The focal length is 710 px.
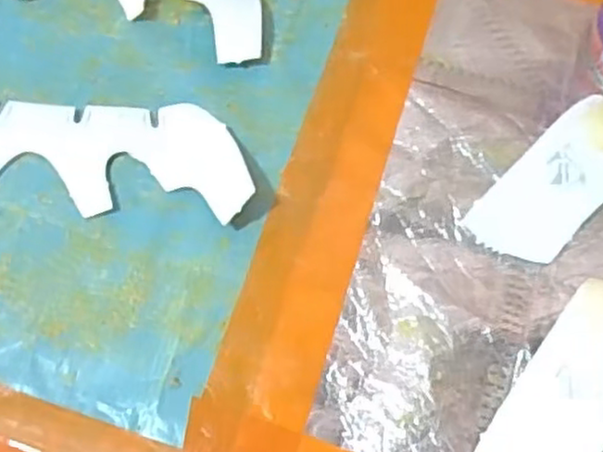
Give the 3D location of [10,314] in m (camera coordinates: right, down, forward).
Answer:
(-0.114, 0.035, 0.268)

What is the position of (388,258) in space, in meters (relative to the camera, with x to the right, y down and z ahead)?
(0.035, 0.014, 0.296)

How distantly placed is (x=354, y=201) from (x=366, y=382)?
3.00 inches

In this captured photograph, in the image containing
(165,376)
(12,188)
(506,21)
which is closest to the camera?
(165,376)

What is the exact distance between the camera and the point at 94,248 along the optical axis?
0.937 feet

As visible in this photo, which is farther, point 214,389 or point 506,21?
point 506,21

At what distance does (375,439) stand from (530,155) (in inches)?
5.56

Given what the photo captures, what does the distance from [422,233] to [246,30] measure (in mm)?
123

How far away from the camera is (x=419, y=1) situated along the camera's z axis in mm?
353

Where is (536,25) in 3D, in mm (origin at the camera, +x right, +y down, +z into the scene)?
(113, -97, 359)

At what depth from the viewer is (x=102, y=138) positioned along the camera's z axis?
0.30 meters

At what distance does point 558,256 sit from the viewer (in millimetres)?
307

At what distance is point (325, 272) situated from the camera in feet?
0.94

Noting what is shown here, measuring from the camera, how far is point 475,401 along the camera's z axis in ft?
0.90

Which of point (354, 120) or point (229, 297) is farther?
point (354, 120)

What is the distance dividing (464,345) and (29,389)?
0.17 meters

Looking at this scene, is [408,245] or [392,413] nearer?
[392,413]

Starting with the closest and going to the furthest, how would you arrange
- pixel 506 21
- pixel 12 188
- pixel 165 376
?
pixel 165 376, pixel 12 188, pixel 506 21

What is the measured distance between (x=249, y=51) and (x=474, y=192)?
0.12 m

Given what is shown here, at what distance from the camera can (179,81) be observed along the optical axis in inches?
12.80

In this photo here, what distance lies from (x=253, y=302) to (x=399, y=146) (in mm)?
97

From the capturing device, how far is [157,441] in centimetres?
25.5

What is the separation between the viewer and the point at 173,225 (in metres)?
0.29
